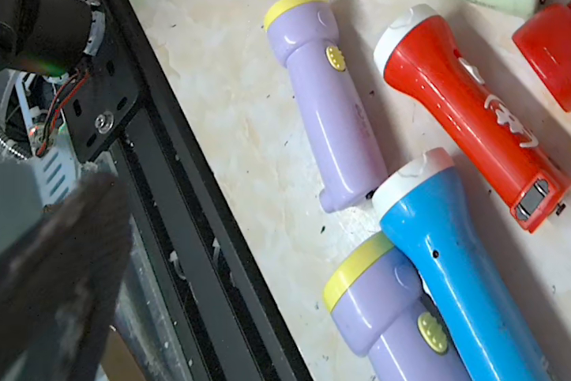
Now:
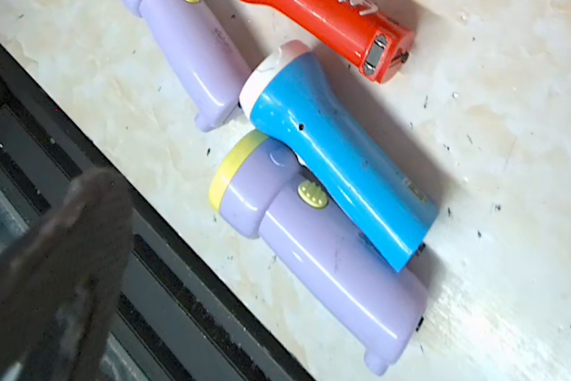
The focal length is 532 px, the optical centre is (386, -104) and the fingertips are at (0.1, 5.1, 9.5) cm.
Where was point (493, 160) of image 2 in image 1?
out of view
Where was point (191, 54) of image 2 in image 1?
[329, 125]
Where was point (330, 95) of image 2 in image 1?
[469, 224]
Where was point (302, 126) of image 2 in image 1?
[437, 254]
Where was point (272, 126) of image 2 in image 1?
[402, 238]
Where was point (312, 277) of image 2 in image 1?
out of view
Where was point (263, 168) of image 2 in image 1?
[385, 282]
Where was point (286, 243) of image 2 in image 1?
[394, 377]
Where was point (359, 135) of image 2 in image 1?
[496, 284]
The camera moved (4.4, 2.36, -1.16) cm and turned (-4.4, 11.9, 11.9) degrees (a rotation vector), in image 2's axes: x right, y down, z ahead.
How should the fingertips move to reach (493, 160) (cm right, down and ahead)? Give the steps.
In image 1: out of view, so can't triangulate
Depth by eye ≈ 28.3 cm
Right of the camera ≈ 5.8 cm
Down from the camera ≈ 13.1 cm
From the fingertips = (right, down, depth) - fingertips = (5.8, 13.1, 28.3) - (0.1, 5.1, 9.5) = (5.7, 8.0, 18.8) cm
If I closed now, would that point be between the fingertips? no
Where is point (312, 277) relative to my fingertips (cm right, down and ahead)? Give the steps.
In image 1: out of view, so can't triangulate
Depth by eye ≈ 26.2 cm
Right of the camera ≈ -3.6 cm
Down from the camera ≈ 17.5 cm
From the fingertips = (right, down, depth) - fingertips = (-3.6, 17.5, 26.2) - (0.1, 5.1, 9.5) = (-3.7, 12.4, 16.7) cm
If I closed now, would that point be between the fingertips? no
